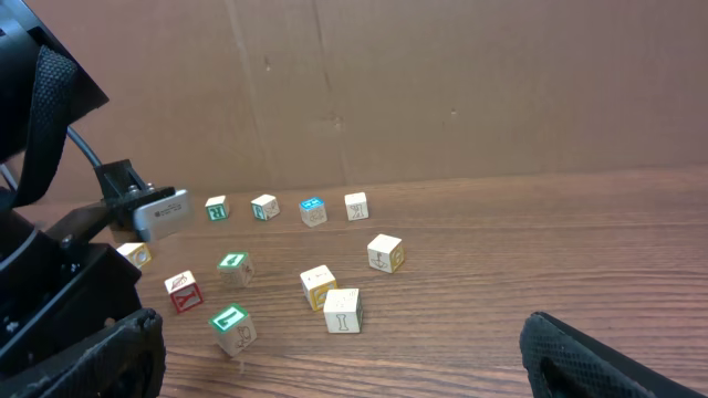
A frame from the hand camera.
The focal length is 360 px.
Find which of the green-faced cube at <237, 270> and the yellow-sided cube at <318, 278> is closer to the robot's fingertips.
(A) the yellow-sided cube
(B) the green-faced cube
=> (A) the yellow-sided cube
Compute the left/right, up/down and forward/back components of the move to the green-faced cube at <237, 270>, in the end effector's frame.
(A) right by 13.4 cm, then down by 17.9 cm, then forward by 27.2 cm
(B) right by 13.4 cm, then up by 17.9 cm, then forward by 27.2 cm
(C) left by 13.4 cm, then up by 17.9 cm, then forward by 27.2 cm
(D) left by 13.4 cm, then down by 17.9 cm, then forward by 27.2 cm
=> (D) left by 13.4 cm, then down by 17.9 cm, then forward by 27.2 cm
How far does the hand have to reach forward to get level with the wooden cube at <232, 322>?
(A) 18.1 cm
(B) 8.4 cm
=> (A) 18.1 cm
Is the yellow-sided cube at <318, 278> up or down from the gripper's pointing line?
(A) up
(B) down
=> (B) down
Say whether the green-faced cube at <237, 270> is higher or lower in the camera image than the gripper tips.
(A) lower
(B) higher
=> (B) higher
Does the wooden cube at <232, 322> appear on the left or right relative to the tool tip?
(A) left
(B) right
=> (A) left
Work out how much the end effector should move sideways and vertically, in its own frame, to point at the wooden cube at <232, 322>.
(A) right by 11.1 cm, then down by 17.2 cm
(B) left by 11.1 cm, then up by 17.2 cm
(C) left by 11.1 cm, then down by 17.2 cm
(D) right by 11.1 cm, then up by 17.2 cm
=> (C) left by 11.1 cm, then down by 17.2 cm
